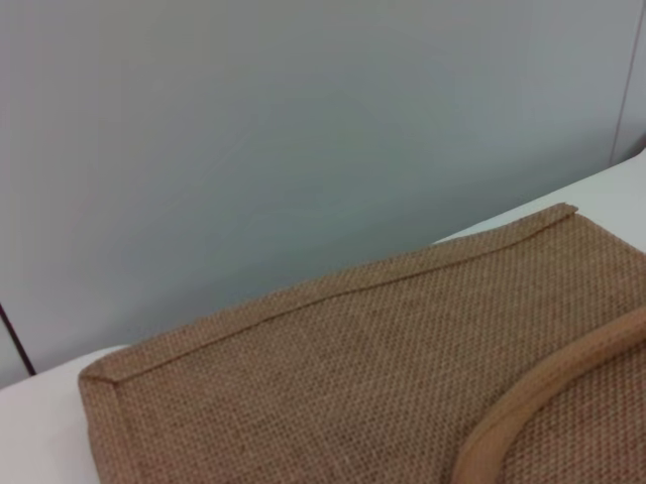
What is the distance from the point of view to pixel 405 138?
317 millimetres

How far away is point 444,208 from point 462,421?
0.16 metres

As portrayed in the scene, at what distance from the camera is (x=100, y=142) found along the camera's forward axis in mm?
245

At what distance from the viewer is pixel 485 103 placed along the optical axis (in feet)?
1.09

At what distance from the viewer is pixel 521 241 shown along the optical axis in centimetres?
30.4

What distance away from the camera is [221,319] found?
25.8 centimetres

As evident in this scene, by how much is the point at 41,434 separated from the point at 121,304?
6.7 cm

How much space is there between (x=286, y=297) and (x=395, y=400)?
66 mm

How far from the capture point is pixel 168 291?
29.5 cm

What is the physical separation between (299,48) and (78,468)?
0.616 feet

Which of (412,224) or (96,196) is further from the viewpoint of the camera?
(412,224)

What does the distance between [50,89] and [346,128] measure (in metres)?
0.13

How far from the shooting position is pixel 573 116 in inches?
14.62

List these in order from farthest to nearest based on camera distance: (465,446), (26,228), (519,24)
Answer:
(519,24)
(26,228)
(465,446)

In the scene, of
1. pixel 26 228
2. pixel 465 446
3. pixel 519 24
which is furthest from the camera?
pixel 519 24

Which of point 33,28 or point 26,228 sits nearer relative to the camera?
point 33,28

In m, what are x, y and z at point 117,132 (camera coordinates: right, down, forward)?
(-0.079, -0.045, 0.246)

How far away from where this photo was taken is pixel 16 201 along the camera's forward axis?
0.791ft

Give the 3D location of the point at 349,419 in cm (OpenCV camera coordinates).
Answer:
(1.2, 6.4, 22.5)

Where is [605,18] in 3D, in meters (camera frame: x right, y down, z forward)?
(0.161, -0.126, 0.345)

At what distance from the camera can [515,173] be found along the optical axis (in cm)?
37.1

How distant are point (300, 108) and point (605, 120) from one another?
216 mm

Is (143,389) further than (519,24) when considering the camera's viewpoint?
No
